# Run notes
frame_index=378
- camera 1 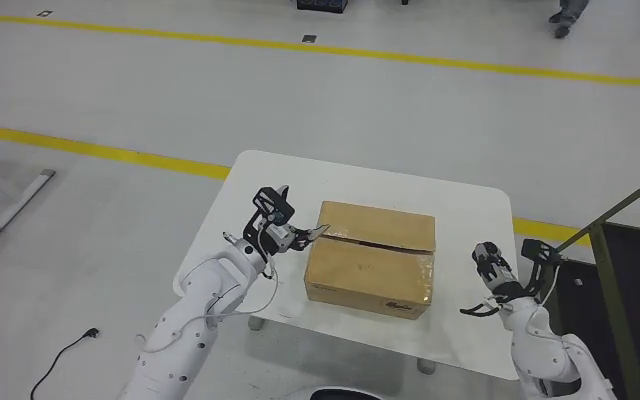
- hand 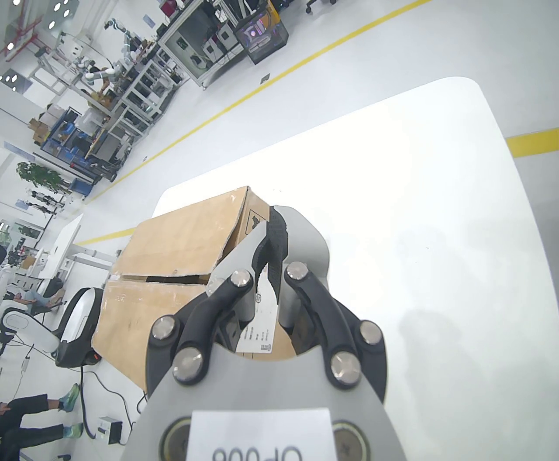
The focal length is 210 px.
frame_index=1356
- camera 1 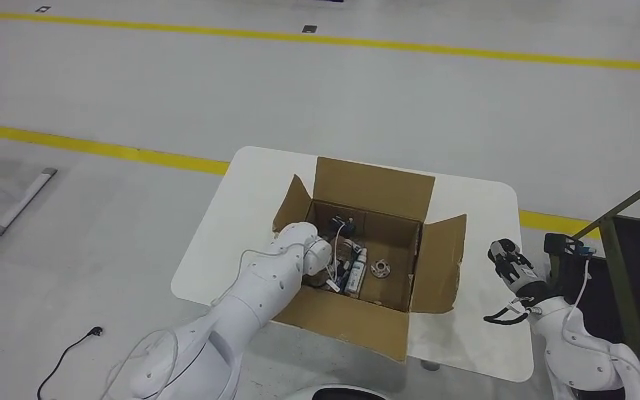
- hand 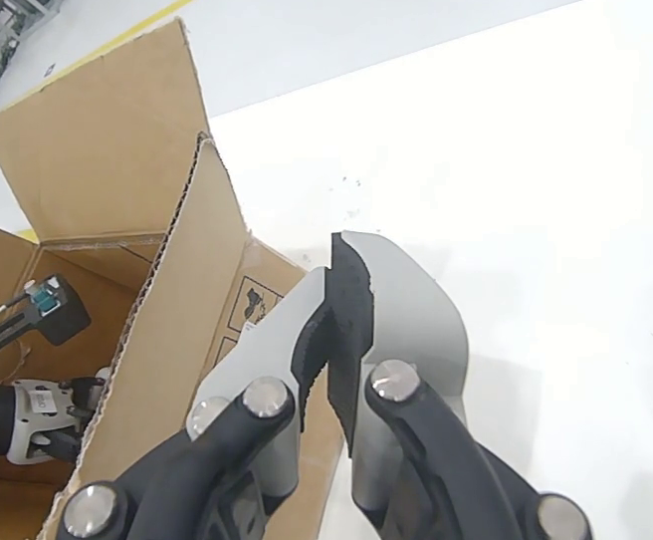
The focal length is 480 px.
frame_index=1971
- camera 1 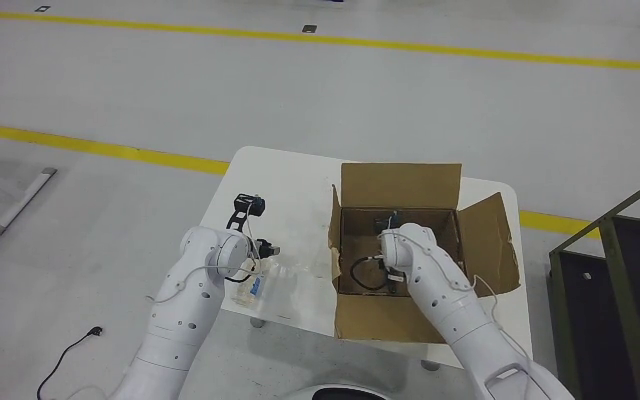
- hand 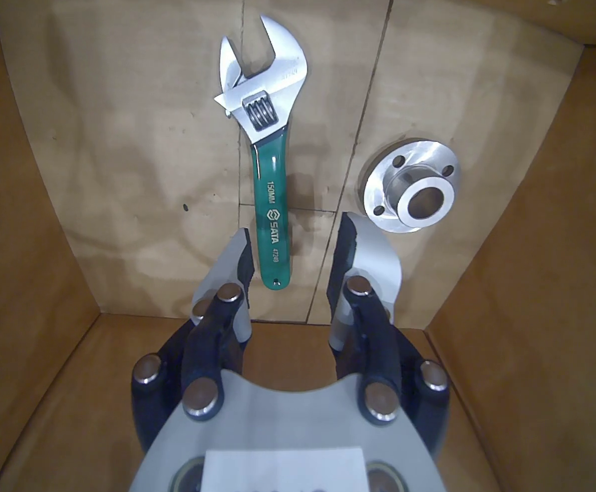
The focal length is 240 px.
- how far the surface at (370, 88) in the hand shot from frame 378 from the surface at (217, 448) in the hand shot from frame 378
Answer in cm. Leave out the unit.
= 166.3
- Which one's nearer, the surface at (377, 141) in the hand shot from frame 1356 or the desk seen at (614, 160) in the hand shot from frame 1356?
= desk seen at (614, 160) in the hand shot from frame 1356
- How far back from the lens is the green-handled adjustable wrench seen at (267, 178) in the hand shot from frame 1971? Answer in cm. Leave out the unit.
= 13.0
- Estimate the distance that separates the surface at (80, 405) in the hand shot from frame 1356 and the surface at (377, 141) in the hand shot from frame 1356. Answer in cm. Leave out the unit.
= 39.1
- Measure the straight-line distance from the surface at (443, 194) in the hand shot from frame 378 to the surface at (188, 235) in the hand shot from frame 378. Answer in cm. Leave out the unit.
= 34.4
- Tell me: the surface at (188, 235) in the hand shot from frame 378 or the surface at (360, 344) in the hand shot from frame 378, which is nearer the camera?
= surface at (360, 344) in the hand shot from frame 378
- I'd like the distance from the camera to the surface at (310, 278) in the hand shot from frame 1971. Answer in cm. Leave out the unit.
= 18.6
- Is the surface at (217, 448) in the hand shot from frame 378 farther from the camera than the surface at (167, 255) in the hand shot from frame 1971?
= Nope
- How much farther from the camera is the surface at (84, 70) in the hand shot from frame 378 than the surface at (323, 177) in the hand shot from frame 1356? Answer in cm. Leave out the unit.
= 328.3
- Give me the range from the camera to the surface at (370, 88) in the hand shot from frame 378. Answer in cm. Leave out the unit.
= 128.1
